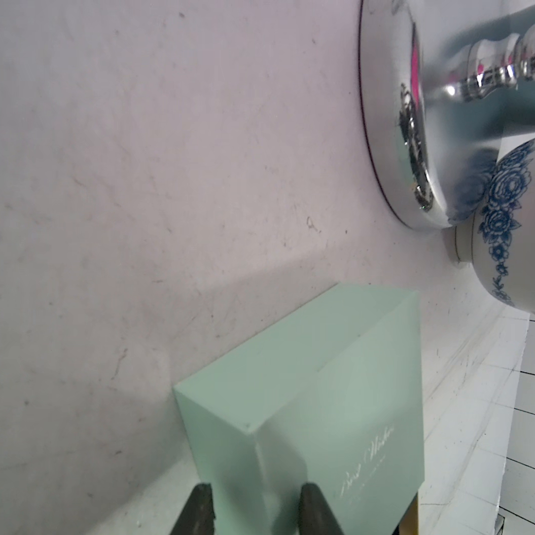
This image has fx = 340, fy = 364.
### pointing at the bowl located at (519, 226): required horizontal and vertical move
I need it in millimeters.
right 166 mm / up 35 mm

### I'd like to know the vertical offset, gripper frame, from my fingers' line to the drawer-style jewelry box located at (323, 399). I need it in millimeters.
up 23 mm

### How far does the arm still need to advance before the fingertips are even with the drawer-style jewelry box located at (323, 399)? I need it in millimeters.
~10 mm

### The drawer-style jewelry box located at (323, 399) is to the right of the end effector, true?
yes

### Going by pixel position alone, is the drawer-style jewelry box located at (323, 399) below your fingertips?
no

